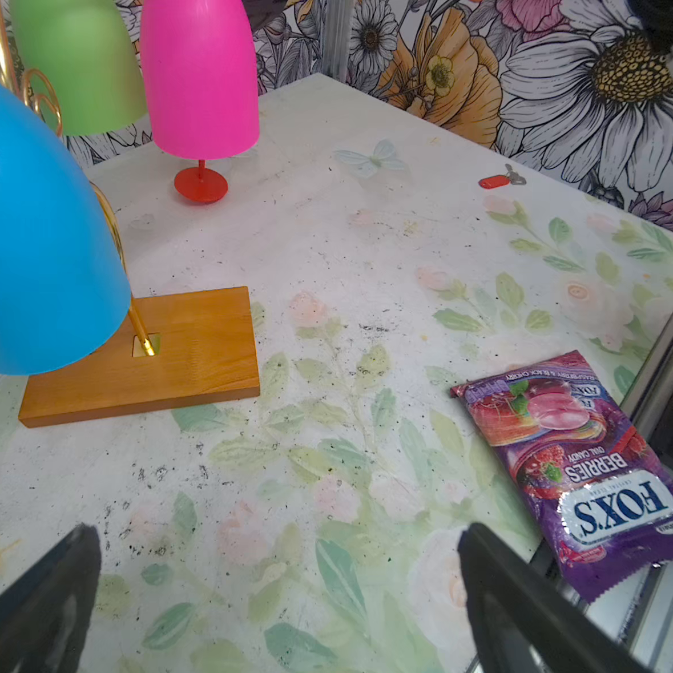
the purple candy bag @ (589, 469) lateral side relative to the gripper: Right.
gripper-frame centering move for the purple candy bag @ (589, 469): Right: 24.1 cm, then down: 13.9 cm.
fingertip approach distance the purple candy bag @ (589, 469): 16.2 cm.
